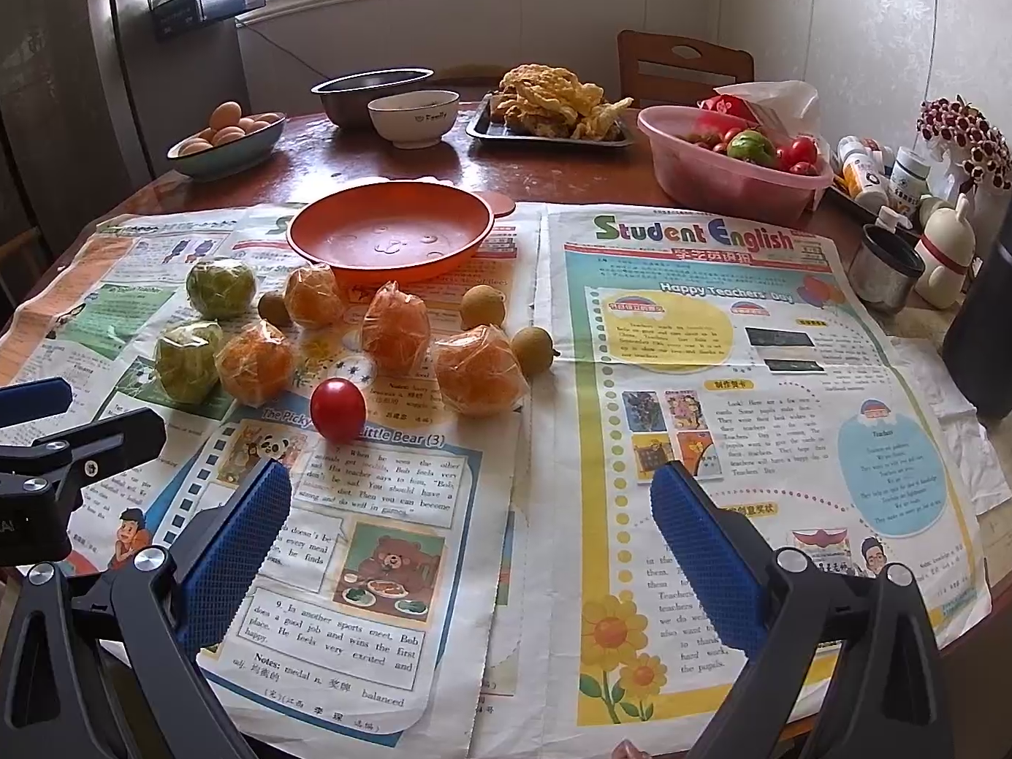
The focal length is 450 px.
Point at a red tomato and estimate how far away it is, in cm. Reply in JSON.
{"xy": [335, 405], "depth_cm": 19.2}
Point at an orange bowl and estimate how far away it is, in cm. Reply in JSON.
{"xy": [400, 230], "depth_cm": 34.7}
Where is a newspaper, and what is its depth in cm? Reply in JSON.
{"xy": [351, 656], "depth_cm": 13.0}
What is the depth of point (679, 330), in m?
0.254
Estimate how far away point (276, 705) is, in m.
0.112
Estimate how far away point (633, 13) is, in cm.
103.7
